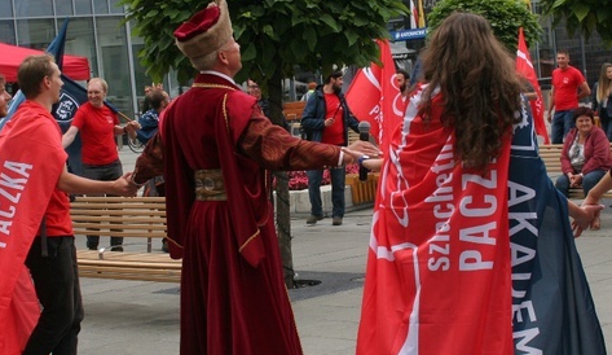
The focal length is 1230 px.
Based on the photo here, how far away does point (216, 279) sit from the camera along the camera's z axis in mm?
5712

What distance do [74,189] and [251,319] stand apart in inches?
57.9

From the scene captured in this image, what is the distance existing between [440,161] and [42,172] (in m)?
2.69

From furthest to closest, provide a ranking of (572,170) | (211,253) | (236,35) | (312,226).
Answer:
(312,226), (572,170), (236,35), (211,253)

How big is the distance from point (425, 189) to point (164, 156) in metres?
1.72

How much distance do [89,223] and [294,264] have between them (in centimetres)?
240

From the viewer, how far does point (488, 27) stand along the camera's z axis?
4709mm

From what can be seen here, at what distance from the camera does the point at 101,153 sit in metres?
13.6

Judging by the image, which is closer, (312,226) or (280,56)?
(280,56)

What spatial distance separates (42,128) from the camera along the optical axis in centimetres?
661

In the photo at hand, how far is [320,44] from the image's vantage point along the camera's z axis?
32.6 ft

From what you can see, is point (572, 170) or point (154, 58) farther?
point (572, 170)

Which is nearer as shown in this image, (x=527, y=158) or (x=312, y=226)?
(x=527, y=158)

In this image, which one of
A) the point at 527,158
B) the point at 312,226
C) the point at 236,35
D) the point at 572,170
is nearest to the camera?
the point at 527,158

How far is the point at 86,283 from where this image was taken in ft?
38.5

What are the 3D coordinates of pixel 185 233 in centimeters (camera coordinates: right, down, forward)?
(-58, 27, 593)

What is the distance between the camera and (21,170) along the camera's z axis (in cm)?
657

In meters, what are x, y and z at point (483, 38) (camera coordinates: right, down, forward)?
(0.67, -0.52, 4.66)

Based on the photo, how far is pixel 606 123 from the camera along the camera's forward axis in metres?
18.3

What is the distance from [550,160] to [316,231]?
9.69 feet

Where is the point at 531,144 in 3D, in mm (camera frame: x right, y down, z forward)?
(862, -126, 4725)

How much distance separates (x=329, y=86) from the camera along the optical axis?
605 inches

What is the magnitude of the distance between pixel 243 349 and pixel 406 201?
1.29 metres
